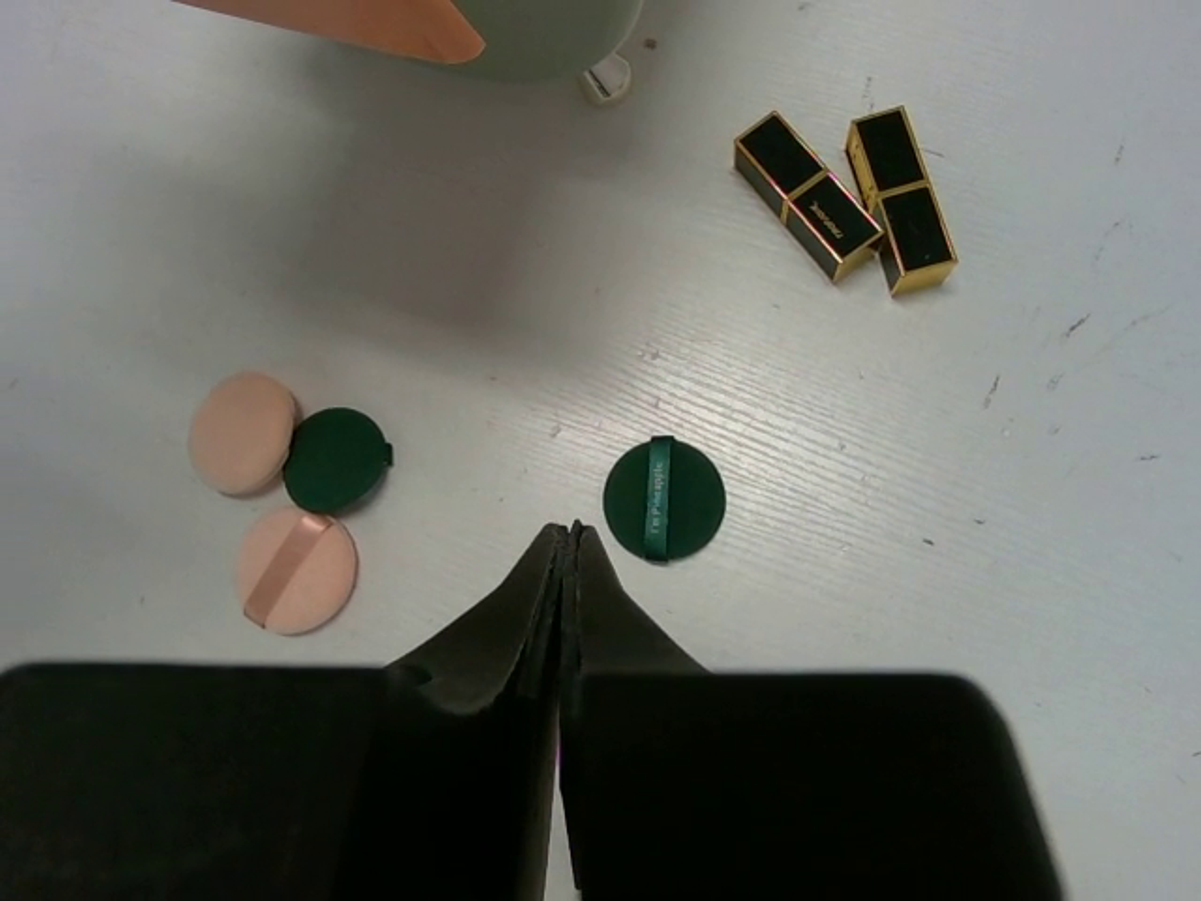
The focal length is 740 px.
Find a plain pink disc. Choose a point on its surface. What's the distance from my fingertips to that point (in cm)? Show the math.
Where the fingertips would meet: pixel (569, 543), depth ≈ 14.9 cm
Plain pink disc: pixel (244, 423), depth ≈ 34.9 cm
Forward = object depth − fingertip depth = 34.9 − 14.9 = 20.0 cm
Right of the fingertips ≈ -16.4 cm
Down from the fingertips ≈ -3.5 cm
Straight-line distance = √(forward² + right² + down²) = √(20.0² + (-16.4)² + (-3.5)²) = 26.1 cm
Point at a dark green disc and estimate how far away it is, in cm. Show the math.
Position in the image: (340, 458)
Opposite edges: (293, 499), (371, 421)
Span in the image = √((371 − 293)² + (499 − 421)²) = 110 px
Real span ≈ 5.1 cm
Depth = focal length × real span / span in the image = 740 × 5.1 / 110 = 34.3 cm
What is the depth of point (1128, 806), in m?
0.274
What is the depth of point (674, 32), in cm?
35.6
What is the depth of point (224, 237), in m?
0.381
